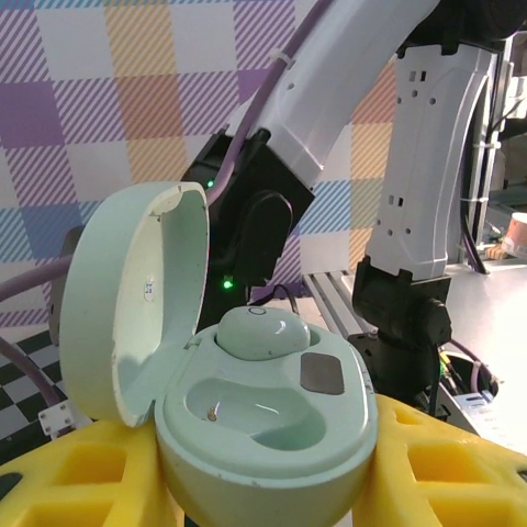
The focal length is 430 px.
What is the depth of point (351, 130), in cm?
68.3
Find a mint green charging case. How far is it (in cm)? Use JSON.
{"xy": [268, 436], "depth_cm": 7.1}
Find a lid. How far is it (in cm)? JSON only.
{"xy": [139, 295], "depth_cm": 8.6}
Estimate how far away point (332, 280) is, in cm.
73.8
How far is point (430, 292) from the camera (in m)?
0.400
